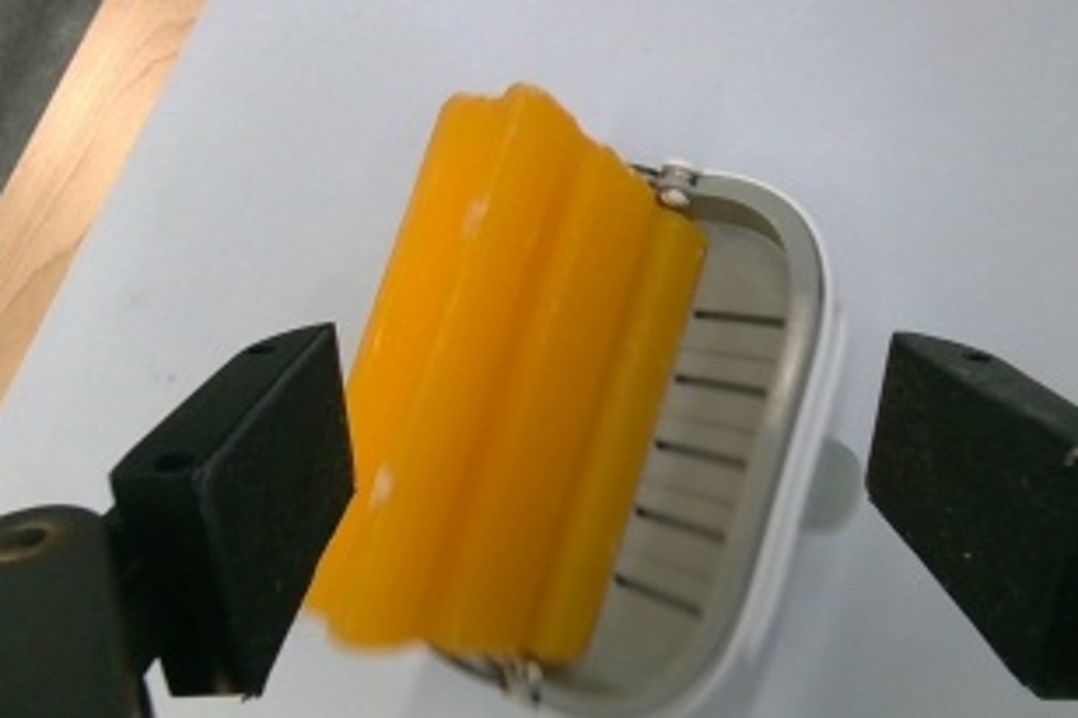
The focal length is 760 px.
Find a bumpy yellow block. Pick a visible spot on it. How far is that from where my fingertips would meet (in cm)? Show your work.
Where the fingertips would meet: pixel (593, 363), depth ≈ 10.8 cm
Bumpy yellow block: pixel (540, 274), depth ≈ 18.0 cm
Ahead = object depth − fingertip depth = 18.0 − 10.8 = 7.2 cm
Right of the fingertips ≈ -0.9 cm
Down from the fingertips ≈ -2.4 cm
Distance = √(ahead² + right² + down²) = √(7.2² + (-0.9)² + (-2.4)²) = 7.6 cm
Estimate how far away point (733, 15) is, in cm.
23.5
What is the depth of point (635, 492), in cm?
20.3
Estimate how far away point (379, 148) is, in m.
0.247
